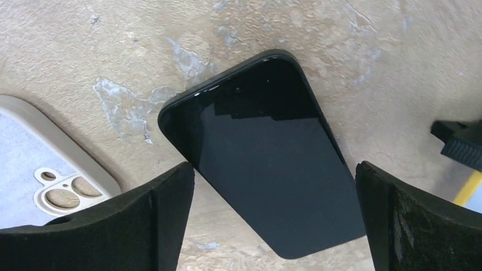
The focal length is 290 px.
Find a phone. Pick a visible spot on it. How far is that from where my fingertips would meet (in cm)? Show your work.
Where the fingertips would meet: at (275, 166), depth ≈ 15.0 cm
Phone: at (244, 125), depth ≈ 13.6 cm
Ahead = object depth - fingertip depth = 13.6 - 15.0 = -1.4 cm
Right of the fingertips ≈ -1.4 cm
Down from the fingertips ≈ -2.0 cm
Straight-line distance = √(ahead² + right² + down²) = √((-1.4)² + (-1.4)² + (-2.0)²) = 2.8 cm
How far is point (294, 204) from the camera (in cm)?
17.4
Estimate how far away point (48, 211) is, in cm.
15.5
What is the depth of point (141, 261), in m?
0.090
